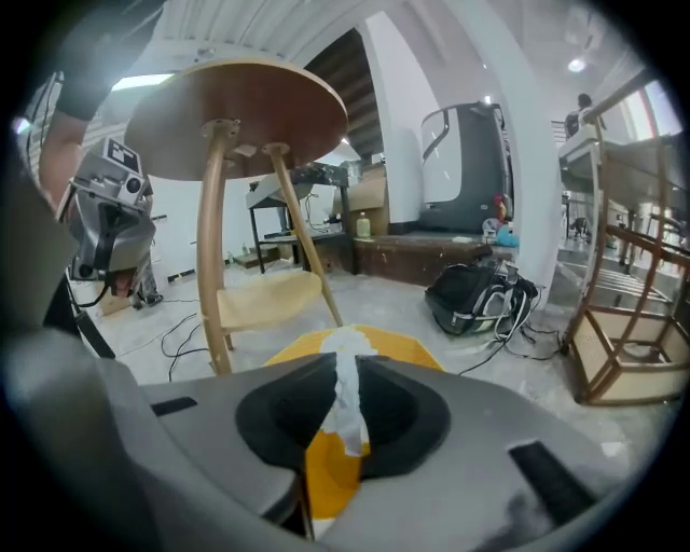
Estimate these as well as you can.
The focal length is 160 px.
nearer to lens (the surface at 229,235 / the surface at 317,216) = surface at 317,216
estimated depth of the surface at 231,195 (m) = 2.5
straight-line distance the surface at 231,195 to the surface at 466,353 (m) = 3.6
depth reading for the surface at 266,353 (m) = 0.6
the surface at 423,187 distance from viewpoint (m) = 1.4
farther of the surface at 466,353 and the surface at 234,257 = surface at 234,257
